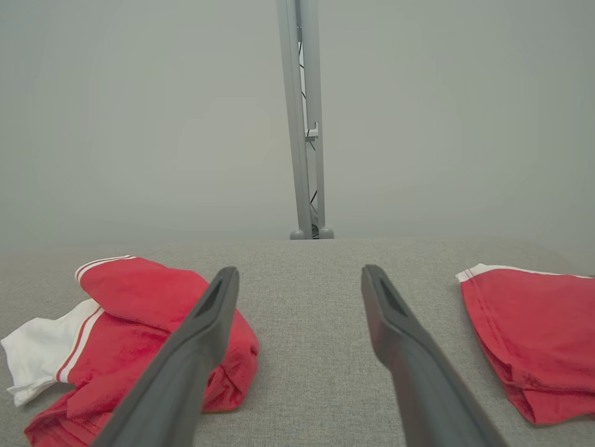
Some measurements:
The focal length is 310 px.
> Which sits in front relative to the camera, point <72, 377> or point <555, 209>?
A) point <555, 209>
B) point <72, 377>
B)
> Tell me the distance from the viewpoint to point <222, 244>.
A) 10.0 inches
B) 20.2 inches
B)
> How far back from the lens is point <569, 86>?
A) 24.4 inches
B) 37.1 inches
C) 16.1 inches
A)
> For my depth test, please say which of point <288, 159> and point <39, 313> is the farther object.
A) point <39, 313>
B) point <288, 159>
B)
> What distance separates point <569, 86> from point <385, 115>?
A) 14.5 inches
B) 30.5 inches
A)
> Find the distance between point <72, 377> and point <555, 209>.
A) 23.3 inches
B) 61.8 inches
C) 38.0 inches
C)
> Between point <222, 244> and point <288, 159>, how far is it?
A) 17.5 inches
B) 12.0 inches
C) 8.2 inches
D) 25.6 inches
B)
> More than 20 inches between the camera and point <385, 115>?
A) No
B) Yes
B)
